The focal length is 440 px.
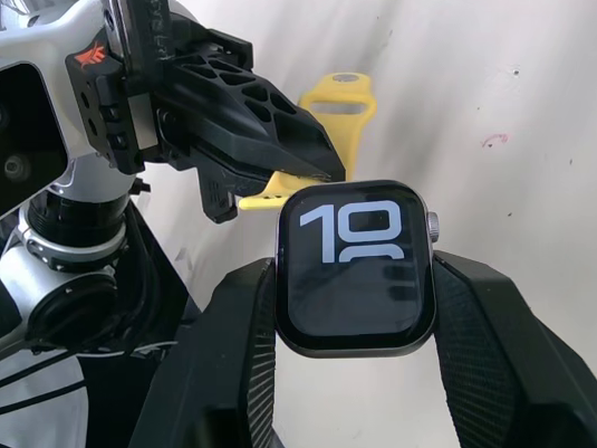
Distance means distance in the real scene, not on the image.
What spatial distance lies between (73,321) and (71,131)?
0.612 feet

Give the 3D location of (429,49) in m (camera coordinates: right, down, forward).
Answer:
(0.071, -0.094, 0.238)

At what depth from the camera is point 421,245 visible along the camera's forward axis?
0.098 meters

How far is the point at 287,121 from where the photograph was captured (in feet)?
0.439

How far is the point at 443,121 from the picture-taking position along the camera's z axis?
0.722ft

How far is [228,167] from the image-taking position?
0.467ft

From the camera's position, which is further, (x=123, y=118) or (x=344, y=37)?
(x=344, y=37)

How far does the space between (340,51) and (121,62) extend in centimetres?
18.8

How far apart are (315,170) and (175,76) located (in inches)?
2.29

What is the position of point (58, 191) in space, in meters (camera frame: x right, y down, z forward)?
(-0.144, -0.019, 0.267)

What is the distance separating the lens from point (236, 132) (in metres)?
0.131

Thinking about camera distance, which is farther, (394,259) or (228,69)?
(228,69)

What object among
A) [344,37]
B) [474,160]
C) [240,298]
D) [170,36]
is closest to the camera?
[240,298]

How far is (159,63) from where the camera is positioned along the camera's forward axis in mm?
148

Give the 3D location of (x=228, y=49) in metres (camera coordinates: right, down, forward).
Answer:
(-0.027, -0.068, 0.173)

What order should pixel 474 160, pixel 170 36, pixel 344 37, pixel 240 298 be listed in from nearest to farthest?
pixel 240 298, pixel 170 36, pixel 474 160, pixel 344 37

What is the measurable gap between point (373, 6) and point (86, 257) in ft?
0.822

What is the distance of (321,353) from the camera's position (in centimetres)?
9.4

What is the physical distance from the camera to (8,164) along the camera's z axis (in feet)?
0.464

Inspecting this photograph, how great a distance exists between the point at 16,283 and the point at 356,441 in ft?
0.774

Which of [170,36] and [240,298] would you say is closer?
[240,298]

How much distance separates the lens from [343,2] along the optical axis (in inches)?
12.27

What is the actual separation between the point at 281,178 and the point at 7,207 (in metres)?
0.091
